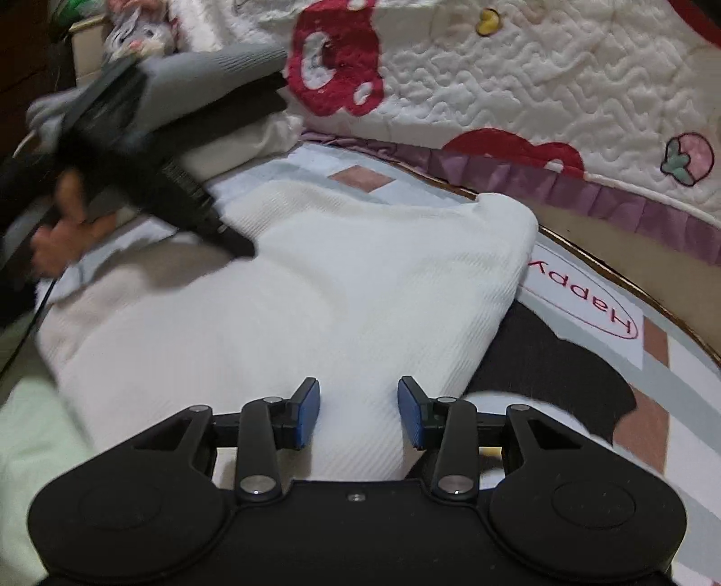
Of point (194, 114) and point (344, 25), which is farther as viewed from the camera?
point (344, 25)

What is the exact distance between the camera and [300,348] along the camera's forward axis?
0.197 m

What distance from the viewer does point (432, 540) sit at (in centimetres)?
4.4

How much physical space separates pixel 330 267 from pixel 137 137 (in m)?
0.172

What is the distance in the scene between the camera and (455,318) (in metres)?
0.197

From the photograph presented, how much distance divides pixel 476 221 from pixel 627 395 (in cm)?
21.0

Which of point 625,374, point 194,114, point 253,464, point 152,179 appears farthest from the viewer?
point 194,114

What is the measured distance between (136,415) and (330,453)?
122 mm

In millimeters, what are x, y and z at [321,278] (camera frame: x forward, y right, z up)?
(245, -25, 24)

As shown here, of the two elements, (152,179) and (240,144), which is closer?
(152,179)

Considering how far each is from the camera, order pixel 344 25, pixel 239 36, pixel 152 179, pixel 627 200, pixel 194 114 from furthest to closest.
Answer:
1. pixel 239 36
2. pixel 344 25
3. pixel 194 114
4. pixel 627 200
5. pixel 152 179

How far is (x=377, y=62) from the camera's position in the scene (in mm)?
400

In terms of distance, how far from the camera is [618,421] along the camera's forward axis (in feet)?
0.653

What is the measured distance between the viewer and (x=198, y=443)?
71 mm

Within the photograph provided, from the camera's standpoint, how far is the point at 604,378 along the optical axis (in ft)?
0.747

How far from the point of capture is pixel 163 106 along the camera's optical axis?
0.916 feet

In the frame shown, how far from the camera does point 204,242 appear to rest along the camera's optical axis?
25.6cm

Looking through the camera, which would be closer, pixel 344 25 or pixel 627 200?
pixel 627 200

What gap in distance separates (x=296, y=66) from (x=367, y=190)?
329 mm

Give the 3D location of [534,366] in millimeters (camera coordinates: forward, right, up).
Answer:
(234, 139, -43)

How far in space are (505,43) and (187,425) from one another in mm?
464

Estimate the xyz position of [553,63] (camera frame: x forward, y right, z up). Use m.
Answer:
(0.254, 0.226, 0.284)

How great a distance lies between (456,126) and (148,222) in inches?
15.92
